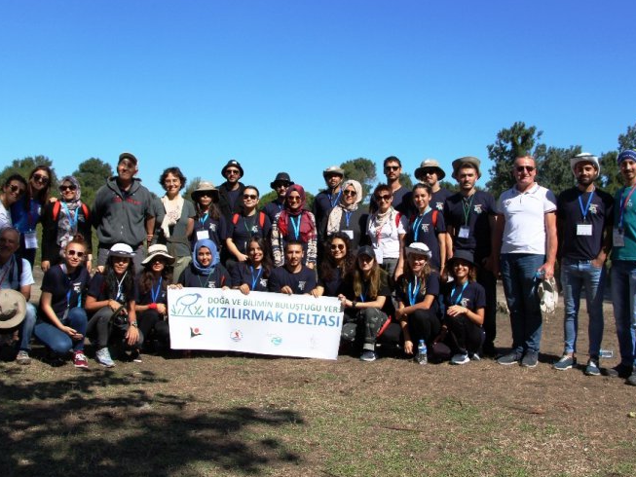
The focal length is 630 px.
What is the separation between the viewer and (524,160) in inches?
267

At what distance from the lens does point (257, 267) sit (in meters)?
7.61

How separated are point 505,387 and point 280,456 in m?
2.85

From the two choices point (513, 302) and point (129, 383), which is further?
point (513, 302)

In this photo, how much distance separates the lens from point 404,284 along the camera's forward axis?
7365 mm

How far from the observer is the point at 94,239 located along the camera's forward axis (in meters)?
23.8

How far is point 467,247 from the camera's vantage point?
7.40 m

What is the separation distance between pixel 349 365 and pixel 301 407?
5.78 ft

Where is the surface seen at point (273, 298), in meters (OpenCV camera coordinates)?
(-0.52, 0.69, 7.28)

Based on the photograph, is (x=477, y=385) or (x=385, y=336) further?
(x=385, y=336)

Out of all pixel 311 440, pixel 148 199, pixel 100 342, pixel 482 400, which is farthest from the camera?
pixel 148 199

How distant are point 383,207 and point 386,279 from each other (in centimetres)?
89

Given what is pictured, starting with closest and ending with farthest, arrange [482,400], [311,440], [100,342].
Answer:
[311,440] → [482,400] → [100,342]

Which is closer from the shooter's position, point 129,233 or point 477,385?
point 477,385

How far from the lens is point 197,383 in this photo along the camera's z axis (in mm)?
5995

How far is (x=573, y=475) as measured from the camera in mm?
3981

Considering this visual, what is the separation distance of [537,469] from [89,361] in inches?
187

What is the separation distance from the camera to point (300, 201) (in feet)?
25.9

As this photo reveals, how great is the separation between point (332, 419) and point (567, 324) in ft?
10.8

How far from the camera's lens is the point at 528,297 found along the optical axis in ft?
22.5

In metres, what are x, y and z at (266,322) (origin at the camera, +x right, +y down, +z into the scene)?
(-0.60, 0.97, 7.28)

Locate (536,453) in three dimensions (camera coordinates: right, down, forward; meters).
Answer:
(1.49, 1.47, 4.33)

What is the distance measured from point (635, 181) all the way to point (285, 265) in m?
3.87
